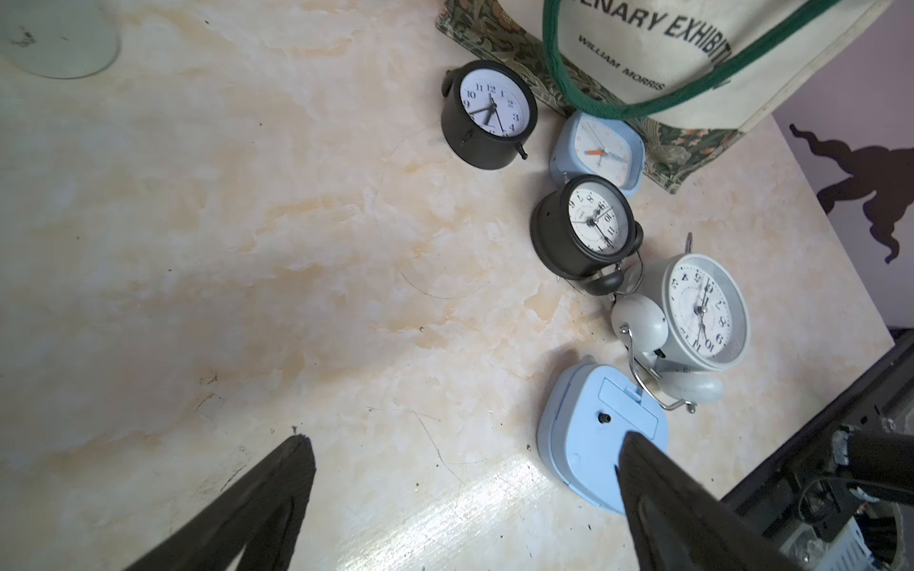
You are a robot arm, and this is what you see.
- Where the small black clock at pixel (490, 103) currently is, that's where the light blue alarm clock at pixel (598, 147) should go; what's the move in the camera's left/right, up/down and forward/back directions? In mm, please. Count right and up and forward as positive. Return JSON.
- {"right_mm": -117, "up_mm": 24, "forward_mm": -39}
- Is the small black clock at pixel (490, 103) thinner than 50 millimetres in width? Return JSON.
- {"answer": false}
